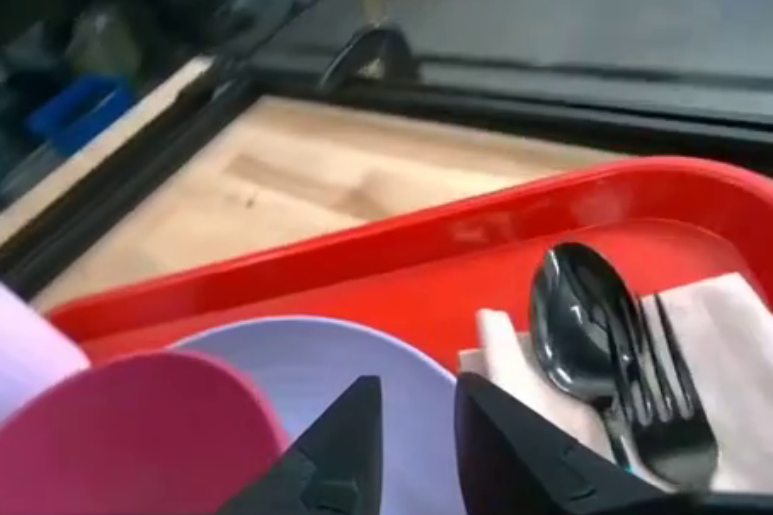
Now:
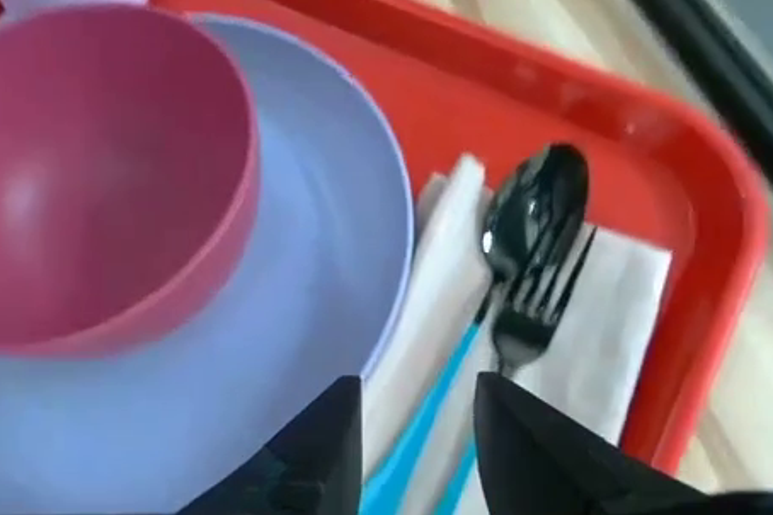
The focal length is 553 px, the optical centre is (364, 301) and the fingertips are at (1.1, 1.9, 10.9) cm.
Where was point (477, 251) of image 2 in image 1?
[558, 394]
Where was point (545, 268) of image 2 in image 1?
[639, 360]
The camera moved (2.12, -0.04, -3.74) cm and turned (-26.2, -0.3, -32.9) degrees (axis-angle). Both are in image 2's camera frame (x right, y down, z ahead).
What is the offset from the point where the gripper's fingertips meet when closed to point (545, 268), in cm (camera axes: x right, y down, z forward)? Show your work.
Match in image 1: (639, 360)
Lens distortion: small
With the camera's turn undone = (639, 360) rotated by (26.2, 0.3, 32.9) degrees = (636, 259)
Shift in x = 636 - 545 = 91 px
Pixels from centre = 636 - 364 = 272 px
Depth = (focal length · move right - pixels from centre · move ahead) / shift = (553 · 2.12 - 272 · (-3.74)) / 91 = (1172.36 - (-1017.28)) / 91 = 2189.64 / 91 = 24.1 cm
Right of the camera = (x - centre x) · depth / focal length = (545 - 364) · 24.1 / 553 = 7.9 cm
Down from the camera = (y - centre y) · depth / focal length = (268 - 301) · 24.1 / 553 = -1.4 cm
Offset = (right, down, depth) - fingertips = (7.9, -1.4, 24.1) - (1.1, 1.9, 10.9) = (6.8, -3.3, 13.2) cm
Is that point where the fingertips would close? no
